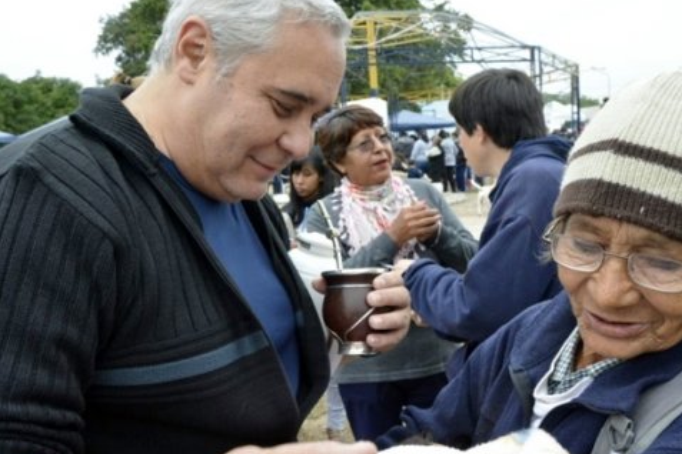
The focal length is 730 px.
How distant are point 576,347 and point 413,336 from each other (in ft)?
6.22

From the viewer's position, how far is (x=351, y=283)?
1.82 m

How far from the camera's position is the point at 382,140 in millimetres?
3725

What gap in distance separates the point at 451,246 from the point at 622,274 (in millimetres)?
2054

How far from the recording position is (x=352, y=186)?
3.73 m

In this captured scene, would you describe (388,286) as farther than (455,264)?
No

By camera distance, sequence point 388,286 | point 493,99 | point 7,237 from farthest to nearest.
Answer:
point 493,99 → point 388,286 → point 7,237

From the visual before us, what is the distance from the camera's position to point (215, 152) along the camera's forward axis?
1544 millimetres

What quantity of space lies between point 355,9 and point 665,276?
3473 centimetres

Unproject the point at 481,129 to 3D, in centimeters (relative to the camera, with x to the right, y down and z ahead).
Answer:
(60, -42, 311)

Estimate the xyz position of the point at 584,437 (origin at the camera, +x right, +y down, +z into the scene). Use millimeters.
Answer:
(432, 374, 1271)

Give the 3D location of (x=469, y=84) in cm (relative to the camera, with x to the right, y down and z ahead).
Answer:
(56, -62, 318)

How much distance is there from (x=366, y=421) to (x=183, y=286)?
2.35m

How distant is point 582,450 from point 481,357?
470 mm

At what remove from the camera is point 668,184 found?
4.07 ft

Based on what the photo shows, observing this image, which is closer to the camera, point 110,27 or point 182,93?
point 182,93

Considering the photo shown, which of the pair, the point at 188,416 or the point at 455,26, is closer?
the point at 188,416

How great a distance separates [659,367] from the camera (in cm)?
128

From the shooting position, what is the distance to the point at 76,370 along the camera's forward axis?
111cm

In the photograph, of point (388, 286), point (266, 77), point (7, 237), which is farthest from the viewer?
point (388, 286)

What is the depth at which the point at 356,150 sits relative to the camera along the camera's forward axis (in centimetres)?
368

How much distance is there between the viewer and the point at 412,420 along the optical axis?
175 cm

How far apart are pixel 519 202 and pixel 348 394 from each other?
4.72 feet
